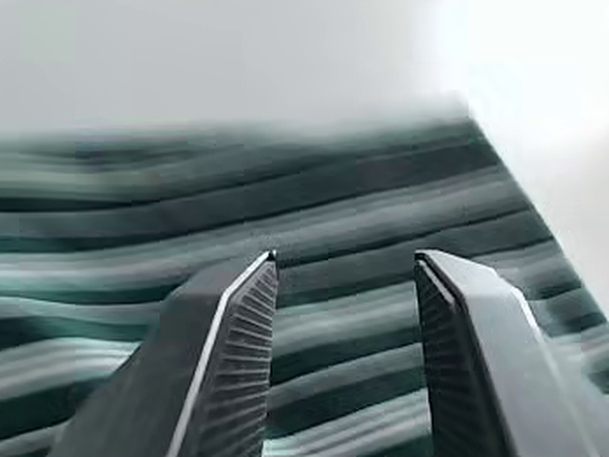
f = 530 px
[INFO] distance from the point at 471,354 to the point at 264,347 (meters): 0.038
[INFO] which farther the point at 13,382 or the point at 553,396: point at 13,382
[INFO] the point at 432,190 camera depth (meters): 0.249
